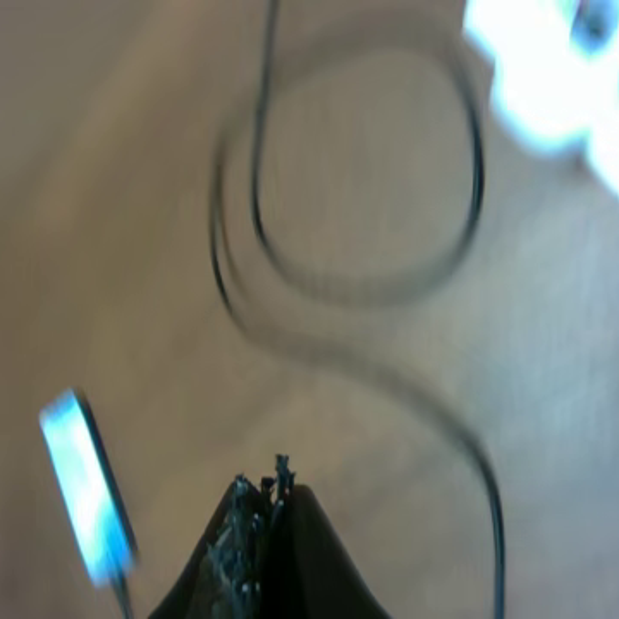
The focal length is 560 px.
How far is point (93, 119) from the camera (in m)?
0.549
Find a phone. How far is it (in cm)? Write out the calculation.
Position in the image: (71, 432)
Edge pixels: (58, 397), (119, 580)
Size in pixels = sqrt((119 - 58)^2 + (580 - 397)^2) = 193 px
True size ≈ 18.7 cm
Distance from the camera = focal length * true size / size in pixels = 560 * 18.7 / 193 = 54.3 cm
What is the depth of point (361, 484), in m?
0.364
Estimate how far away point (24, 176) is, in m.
0.610
